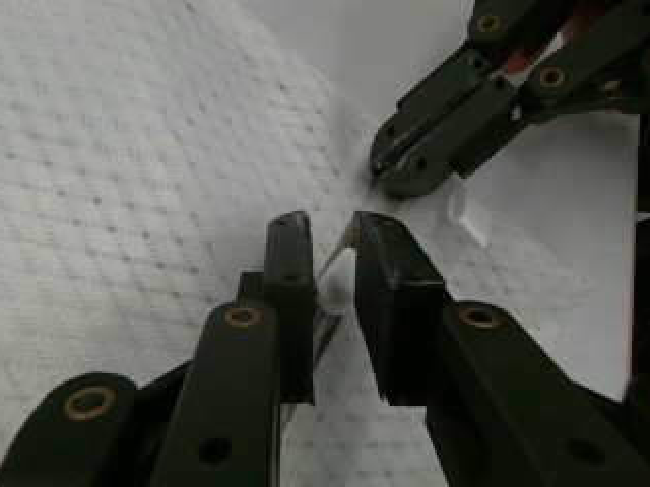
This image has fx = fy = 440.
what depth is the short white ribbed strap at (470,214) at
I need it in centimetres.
Looks like 12 cm.
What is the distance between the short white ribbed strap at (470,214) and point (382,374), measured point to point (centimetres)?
About 6 cm.
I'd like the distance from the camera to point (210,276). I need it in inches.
About 4 in from the camera.
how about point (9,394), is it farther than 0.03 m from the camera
yep
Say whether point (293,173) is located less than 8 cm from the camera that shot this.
nope
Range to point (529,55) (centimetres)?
Close to 14 cm.
